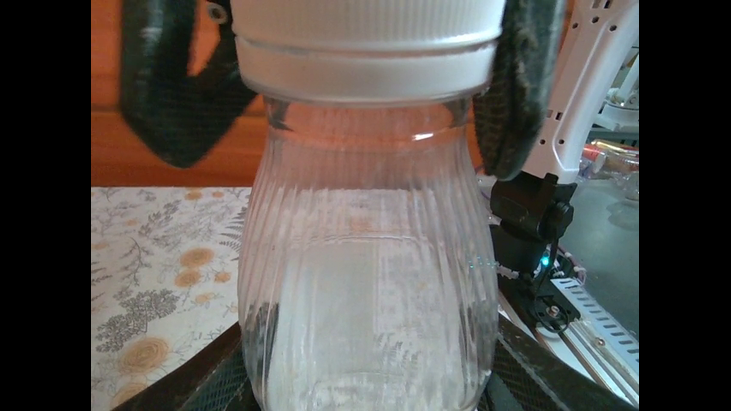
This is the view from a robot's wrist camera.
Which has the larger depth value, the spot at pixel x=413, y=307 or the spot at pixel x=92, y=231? spot at pixel x=92, y=231
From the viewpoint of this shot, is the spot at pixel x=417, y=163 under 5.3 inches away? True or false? true
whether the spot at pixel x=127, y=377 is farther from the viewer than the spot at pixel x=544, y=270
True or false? false
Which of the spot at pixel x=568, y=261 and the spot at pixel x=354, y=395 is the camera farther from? spot at pixel x=568, y=261
